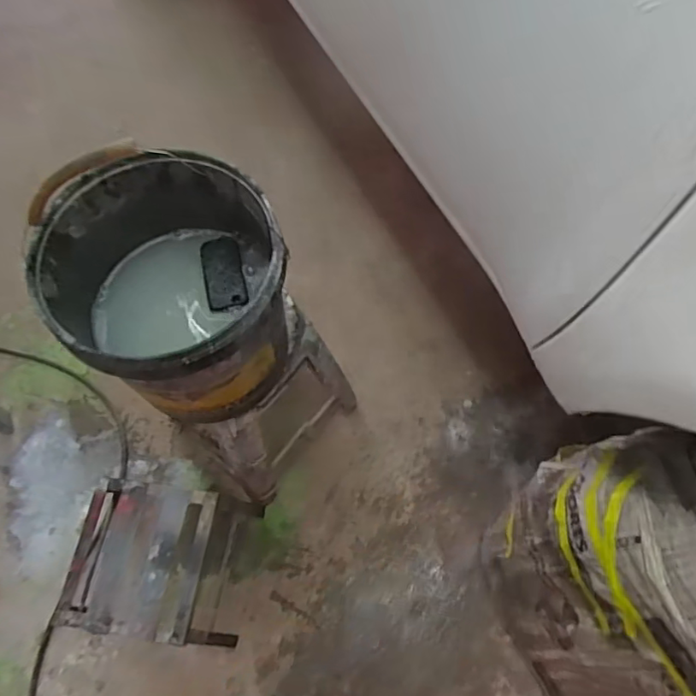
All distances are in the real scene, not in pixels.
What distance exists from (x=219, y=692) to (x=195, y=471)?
0.455 meters

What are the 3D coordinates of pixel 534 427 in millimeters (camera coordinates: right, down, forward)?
(447, 191, 1393)

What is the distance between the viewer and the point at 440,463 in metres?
1.398

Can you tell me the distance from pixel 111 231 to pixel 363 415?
0.789 m

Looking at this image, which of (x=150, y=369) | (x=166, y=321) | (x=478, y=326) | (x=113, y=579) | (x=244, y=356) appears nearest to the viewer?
(x=150, y=369)

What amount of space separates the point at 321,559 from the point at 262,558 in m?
0.171

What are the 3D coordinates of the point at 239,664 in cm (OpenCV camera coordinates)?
(-21.7, 63.5, 116.6)

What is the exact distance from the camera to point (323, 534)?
1315 millimetres

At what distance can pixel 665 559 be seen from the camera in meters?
0.664

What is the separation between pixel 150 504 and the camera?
3.615 feet

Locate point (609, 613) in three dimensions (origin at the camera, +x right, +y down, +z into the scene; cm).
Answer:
(35.3, 35.9, 78.7)

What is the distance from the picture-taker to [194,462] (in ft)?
4.459

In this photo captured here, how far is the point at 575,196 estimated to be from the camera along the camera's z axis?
63.3 centimetres

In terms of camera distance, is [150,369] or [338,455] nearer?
[150,369]

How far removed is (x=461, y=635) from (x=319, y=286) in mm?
847

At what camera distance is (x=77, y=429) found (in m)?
1.263

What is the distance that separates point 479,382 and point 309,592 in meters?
0.637

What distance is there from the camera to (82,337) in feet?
2.526

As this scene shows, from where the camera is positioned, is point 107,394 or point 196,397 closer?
point 196,397

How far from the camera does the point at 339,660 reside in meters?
1.207

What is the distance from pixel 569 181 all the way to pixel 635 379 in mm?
224

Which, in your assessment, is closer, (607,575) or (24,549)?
(607,575)

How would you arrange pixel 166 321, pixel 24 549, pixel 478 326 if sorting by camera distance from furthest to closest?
pixel 478 326
pixel 24 549
pixel 166 321
